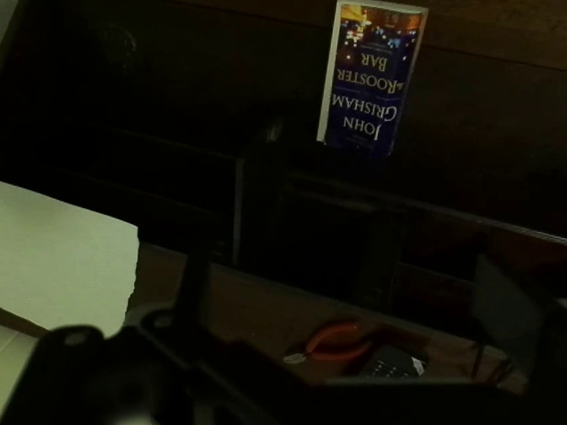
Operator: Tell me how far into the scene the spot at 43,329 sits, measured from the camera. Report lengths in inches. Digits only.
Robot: 31.0
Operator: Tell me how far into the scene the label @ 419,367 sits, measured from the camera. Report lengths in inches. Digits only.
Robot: 22.1
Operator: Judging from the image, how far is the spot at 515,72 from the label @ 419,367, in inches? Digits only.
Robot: 14.6
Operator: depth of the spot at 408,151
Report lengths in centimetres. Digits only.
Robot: 70.7
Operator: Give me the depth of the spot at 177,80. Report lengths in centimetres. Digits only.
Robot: 74.6
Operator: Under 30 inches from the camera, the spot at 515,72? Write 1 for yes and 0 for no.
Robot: 1
